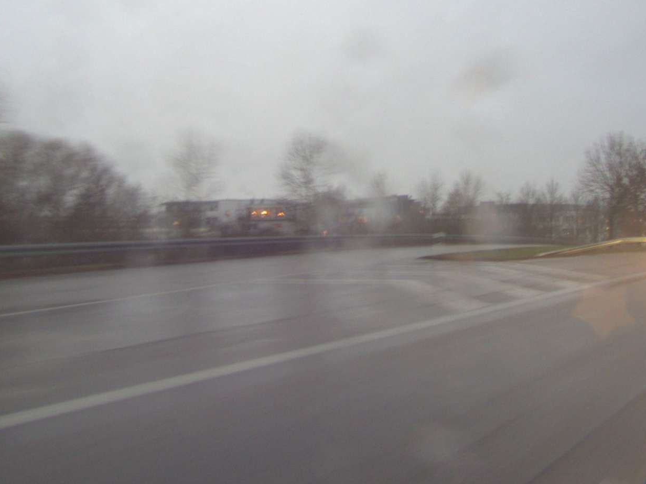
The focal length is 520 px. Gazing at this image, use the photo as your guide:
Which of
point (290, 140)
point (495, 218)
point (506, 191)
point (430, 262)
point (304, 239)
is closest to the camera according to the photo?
point (430, 262)

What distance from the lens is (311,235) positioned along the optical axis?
26701 millimetres

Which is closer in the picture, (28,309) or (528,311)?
(28,309)

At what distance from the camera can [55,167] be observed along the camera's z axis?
36311mm

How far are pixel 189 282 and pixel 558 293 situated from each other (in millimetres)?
7971

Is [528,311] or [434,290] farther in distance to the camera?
[434,290]

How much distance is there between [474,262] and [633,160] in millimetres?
29129

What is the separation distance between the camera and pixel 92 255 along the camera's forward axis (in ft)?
61.3

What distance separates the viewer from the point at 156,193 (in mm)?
24037

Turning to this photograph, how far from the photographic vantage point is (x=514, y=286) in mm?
12364

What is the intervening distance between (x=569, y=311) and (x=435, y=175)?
41.6m

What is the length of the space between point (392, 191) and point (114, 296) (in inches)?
1292

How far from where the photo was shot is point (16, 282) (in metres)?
11.3

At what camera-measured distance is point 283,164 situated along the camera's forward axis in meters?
32.2

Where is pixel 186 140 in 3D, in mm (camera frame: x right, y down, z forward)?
(-6272, -4503, 23113)

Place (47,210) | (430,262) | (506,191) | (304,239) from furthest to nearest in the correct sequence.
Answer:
(506,191) → (47,210) → (304,239) → (430,262)

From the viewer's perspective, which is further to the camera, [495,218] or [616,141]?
[495,218]

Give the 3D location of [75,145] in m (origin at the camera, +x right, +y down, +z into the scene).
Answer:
(-20.22, -7.56, 39.91)

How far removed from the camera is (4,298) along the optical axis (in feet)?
29.8

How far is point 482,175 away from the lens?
188 ft

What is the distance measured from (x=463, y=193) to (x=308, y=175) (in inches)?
1183

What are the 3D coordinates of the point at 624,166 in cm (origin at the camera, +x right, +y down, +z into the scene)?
(2075, -514, 3938)

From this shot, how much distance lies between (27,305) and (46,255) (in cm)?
929
